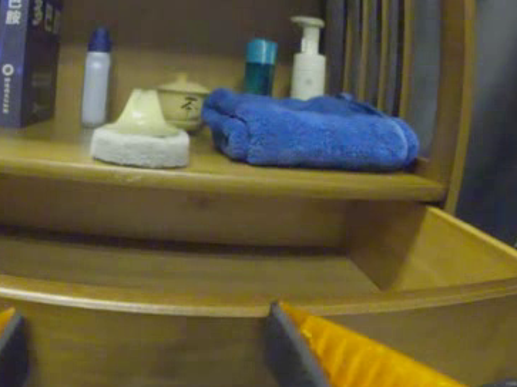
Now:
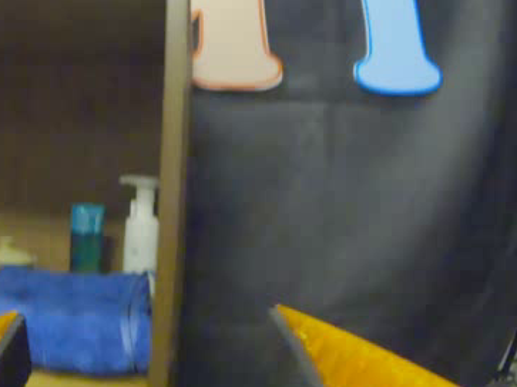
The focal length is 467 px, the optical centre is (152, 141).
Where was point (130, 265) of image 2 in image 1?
[305, 93]
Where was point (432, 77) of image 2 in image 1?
out of view
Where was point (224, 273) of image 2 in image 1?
hidden
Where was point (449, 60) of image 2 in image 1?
out of view
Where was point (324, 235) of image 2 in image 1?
[417, 94]
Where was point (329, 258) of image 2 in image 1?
[420, 114]
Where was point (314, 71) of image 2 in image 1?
out of view
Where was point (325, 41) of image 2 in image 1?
out of view
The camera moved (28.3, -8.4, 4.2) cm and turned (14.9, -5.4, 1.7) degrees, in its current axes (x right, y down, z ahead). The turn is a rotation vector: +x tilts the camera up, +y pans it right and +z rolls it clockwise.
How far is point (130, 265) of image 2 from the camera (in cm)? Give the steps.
Same point in image 1: (305, 93)
Lens distortion: too large to triangulate
Estimated depth ≈ 51.7 cm
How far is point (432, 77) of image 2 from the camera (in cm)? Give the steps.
Same point in image 1: out of view, so can't triangulate
Estimated depth ≈ 66.5 cm
